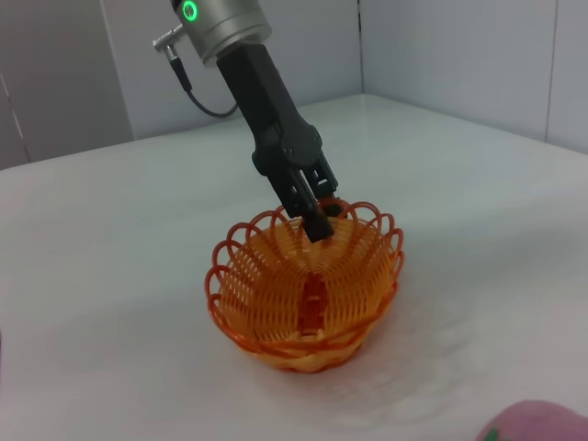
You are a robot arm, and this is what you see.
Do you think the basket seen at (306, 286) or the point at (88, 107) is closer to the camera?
basket seen at (306, 286)

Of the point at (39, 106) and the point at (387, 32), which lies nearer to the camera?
point at (387, 32)

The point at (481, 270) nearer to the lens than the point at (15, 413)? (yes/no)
No

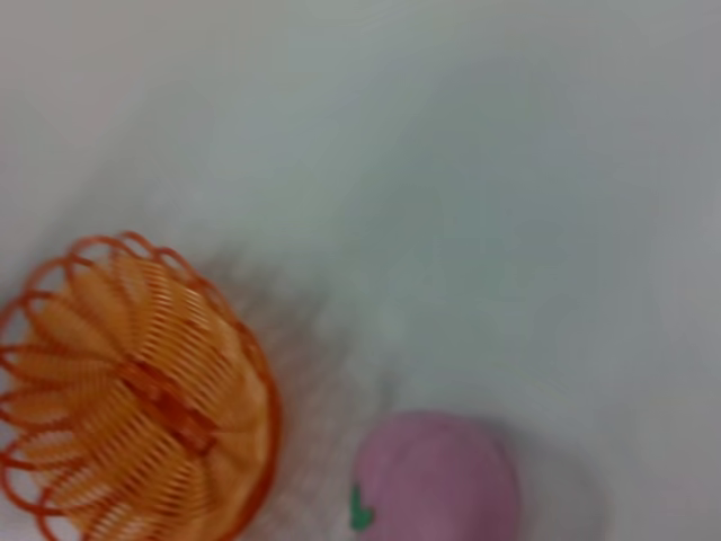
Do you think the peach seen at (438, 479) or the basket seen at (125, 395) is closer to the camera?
peach

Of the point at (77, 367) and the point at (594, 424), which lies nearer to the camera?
point at (594, 424)

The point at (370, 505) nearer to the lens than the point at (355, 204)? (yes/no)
Yes

